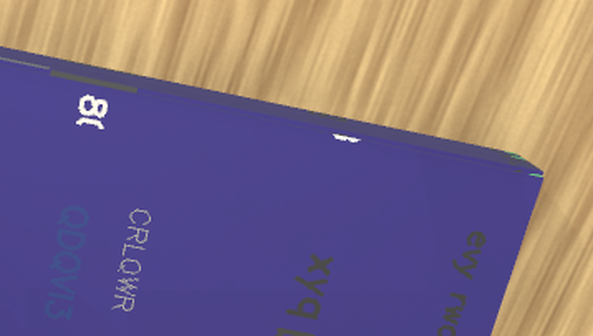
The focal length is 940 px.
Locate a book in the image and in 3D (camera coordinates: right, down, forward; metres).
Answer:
(50, 256), at (-0.052, 0.019, 0.195)

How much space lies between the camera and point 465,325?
0.683 feet

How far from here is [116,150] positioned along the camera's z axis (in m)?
0.192

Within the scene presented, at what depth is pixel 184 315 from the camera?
0.201 m

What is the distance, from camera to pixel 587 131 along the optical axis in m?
0.221

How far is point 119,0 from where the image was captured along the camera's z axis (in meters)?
0.203

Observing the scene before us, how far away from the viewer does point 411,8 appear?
210 mm

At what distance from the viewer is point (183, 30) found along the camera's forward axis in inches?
8.12

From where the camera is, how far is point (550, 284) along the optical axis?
0.749 ft
